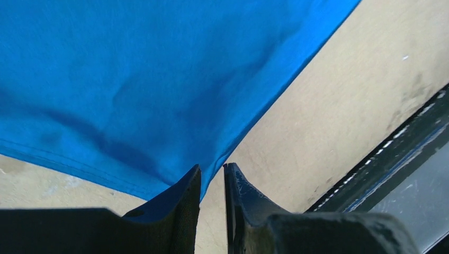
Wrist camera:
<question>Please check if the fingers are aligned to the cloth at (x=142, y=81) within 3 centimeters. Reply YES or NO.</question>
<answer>NO</answer>
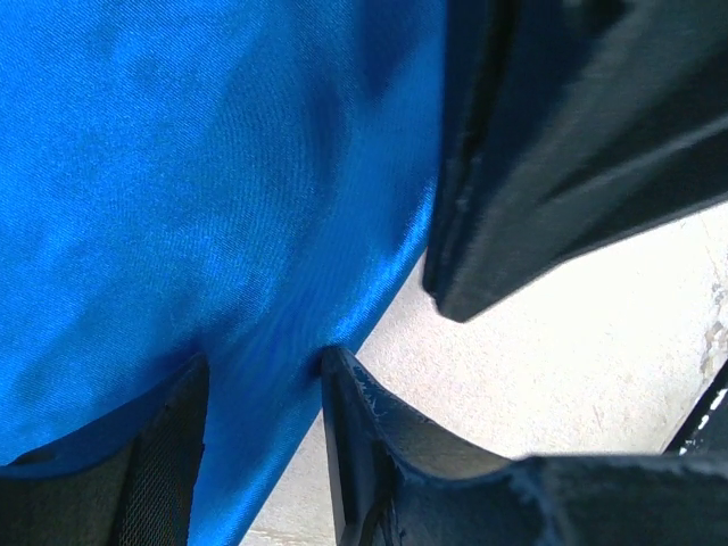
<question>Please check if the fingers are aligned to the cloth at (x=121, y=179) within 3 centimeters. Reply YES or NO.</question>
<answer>NO</answer>
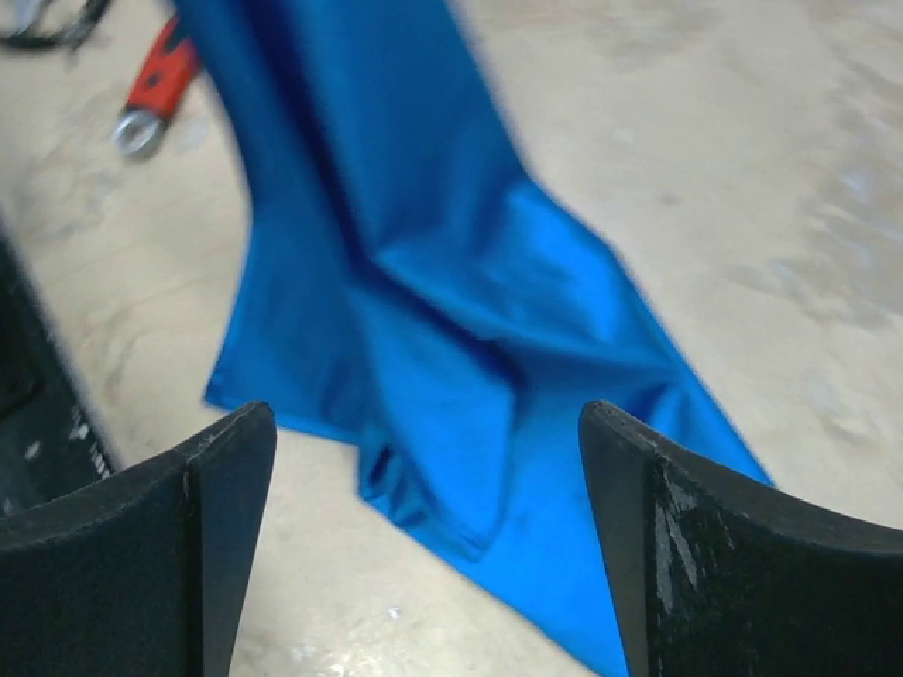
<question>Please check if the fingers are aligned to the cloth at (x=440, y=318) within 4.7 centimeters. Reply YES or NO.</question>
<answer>NO</answer>
